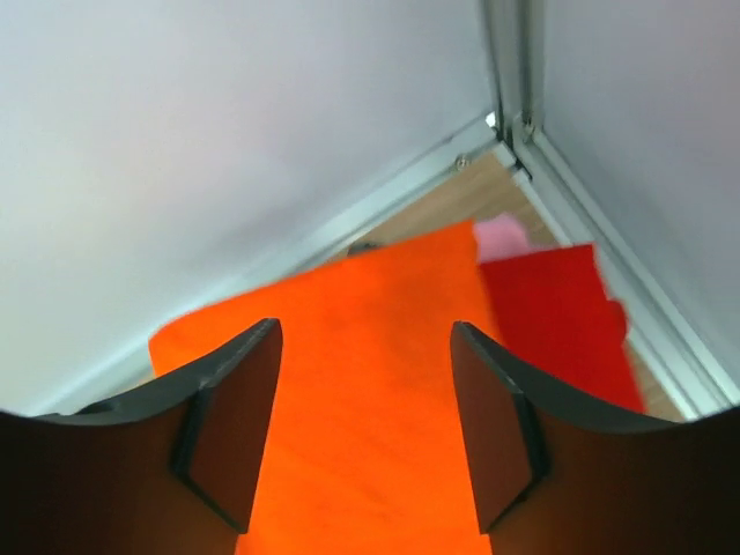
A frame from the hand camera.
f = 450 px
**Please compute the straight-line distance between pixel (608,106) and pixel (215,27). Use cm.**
Roughly 21.8 cm.

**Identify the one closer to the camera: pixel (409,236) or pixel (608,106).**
Pixel (608,106).

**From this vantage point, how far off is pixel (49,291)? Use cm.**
Roughly 31.7 cm.

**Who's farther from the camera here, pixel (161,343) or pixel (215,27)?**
Pixel (161,343).

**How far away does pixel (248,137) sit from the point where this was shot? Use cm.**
Roughly 28.0 cm.

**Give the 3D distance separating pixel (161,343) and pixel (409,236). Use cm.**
Roughly 20.1 cm.

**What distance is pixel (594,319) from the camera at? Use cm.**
Roughly 24.7 cm.

